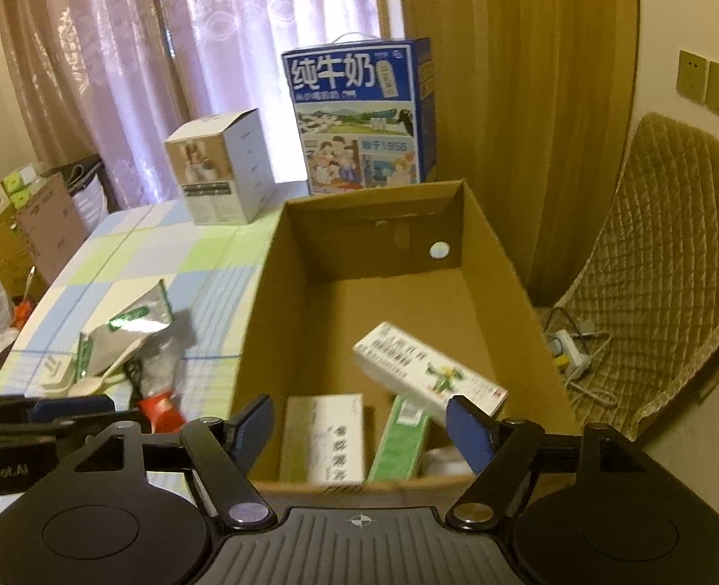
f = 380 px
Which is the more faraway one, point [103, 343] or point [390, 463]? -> Point [103, 343].
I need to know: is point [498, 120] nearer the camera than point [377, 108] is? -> No.
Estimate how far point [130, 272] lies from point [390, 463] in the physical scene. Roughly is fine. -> 57 centimeters.
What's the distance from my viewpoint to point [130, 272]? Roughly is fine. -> 60 centimeters.
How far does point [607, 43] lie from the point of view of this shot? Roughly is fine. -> 52 centimeters.
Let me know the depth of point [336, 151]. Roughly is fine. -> 61 centimeters.
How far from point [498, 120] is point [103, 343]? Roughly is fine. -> 76 centimeters.
